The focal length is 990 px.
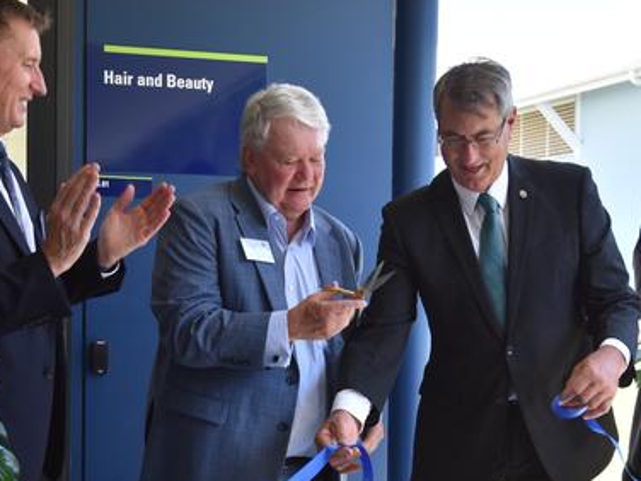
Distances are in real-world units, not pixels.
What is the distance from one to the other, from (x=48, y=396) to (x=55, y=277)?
0.34 meters

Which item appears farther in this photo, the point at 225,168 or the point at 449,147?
the point at 225,168

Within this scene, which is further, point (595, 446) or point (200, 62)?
point (200, 62)

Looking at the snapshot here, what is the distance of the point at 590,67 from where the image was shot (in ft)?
15.9

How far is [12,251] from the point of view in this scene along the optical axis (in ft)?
6.93

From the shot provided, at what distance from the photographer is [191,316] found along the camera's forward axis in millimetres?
2181

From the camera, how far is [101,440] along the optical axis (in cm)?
338

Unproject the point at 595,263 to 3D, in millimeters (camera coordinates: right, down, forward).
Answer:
(637, 53, 2286)

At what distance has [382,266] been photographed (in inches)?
93.8

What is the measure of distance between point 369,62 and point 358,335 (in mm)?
1589

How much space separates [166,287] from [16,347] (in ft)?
1.18

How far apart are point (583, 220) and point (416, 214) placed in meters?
0.39

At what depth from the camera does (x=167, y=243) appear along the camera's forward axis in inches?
90.5

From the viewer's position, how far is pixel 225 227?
2.29m

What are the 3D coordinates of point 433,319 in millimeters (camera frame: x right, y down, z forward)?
(269, 189, 2346)

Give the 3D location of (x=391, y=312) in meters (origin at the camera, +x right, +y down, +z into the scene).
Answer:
(0.17, 0.17, 2.37)

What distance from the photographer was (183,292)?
7.31 ft

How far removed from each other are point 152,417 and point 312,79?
1649mm

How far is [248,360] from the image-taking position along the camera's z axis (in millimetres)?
2150

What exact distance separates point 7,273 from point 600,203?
4.45 feet

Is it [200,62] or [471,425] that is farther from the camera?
[200,62]
